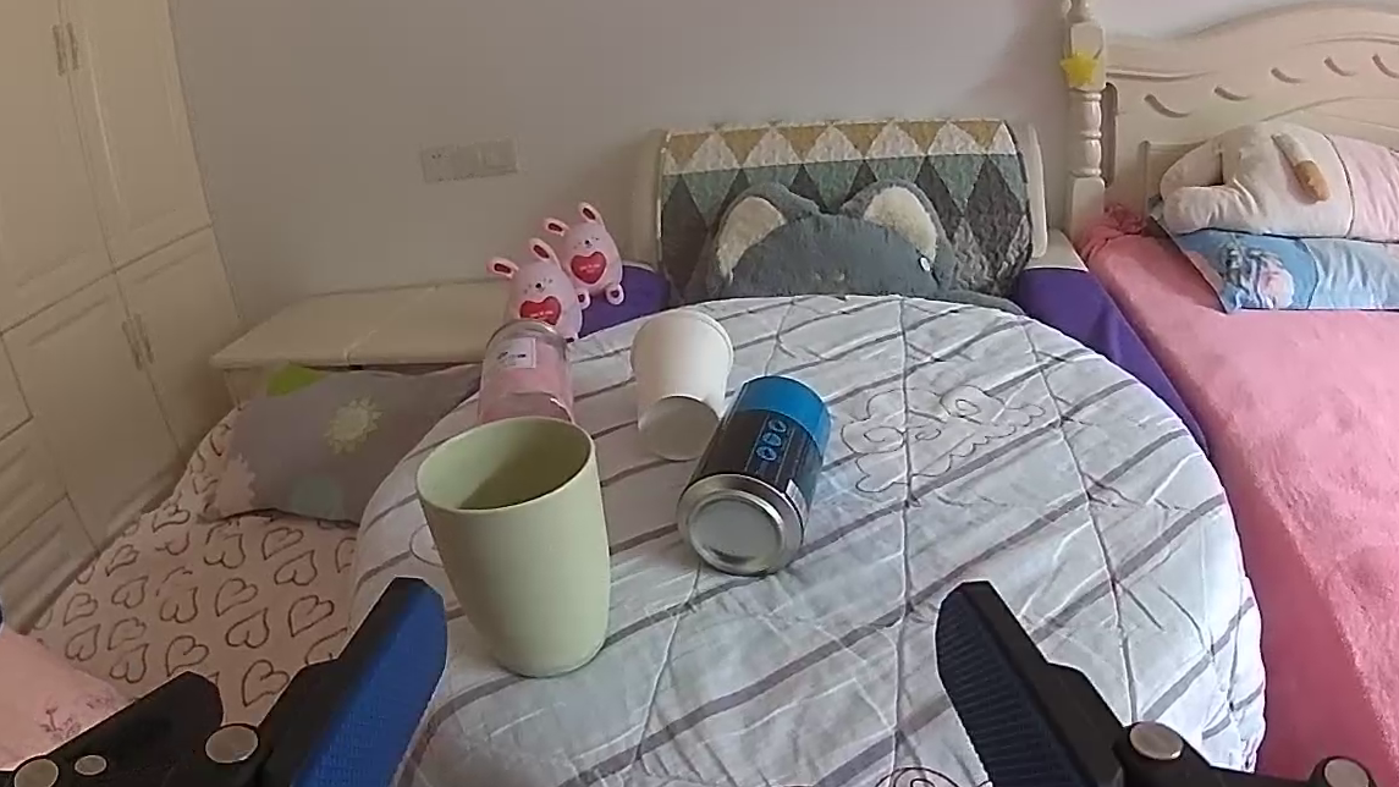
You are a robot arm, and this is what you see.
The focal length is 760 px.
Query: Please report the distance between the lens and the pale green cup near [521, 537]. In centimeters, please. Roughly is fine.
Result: 28 cm
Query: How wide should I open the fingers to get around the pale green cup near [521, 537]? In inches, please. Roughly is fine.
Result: 3 in
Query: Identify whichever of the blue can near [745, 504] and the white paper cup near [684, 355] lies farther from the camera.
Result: the white paper cup
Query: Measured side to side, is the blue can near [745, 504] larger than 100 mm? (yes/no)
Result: no
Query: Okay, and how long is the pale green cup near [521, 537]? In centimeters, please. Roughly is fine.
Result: 12 cm
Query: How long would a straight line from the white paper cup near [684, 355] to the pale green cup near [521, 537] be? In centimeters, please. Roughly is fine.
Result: 24 cm
